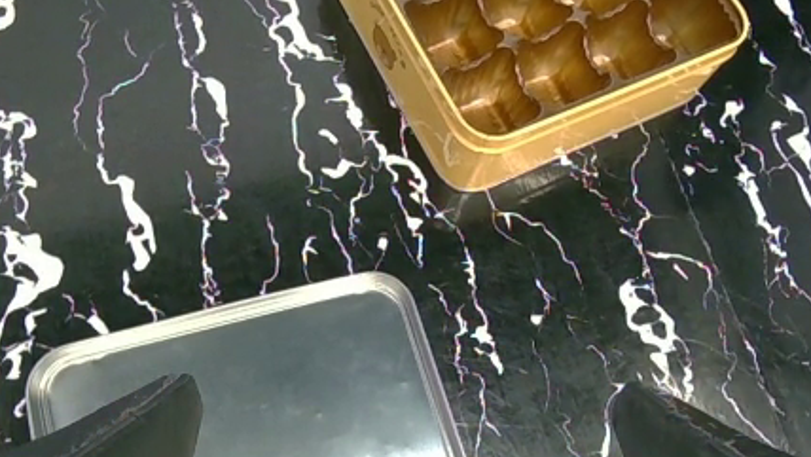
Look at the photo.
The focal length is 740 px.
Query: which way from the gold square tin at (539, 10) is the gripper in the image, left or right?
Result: left
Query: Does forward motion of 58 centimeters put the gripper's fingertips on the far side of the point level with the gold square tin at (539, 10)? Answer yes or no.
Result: yes
